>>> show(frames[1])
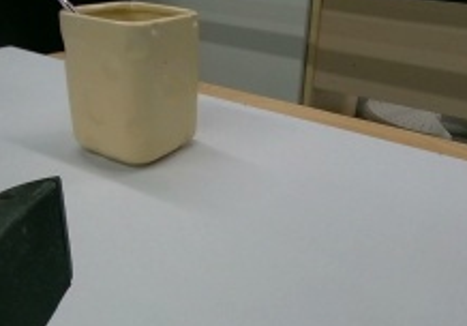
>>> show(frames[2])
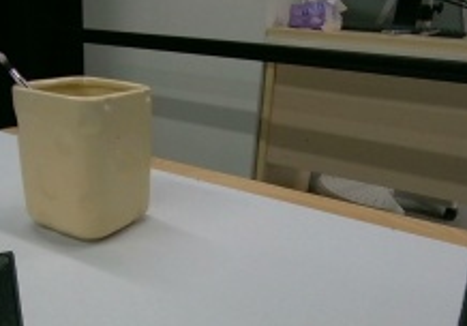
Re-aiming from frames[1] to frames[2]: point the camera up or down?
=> Up.
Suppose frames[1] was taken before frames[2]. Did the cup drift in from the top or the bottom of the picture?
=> The top.
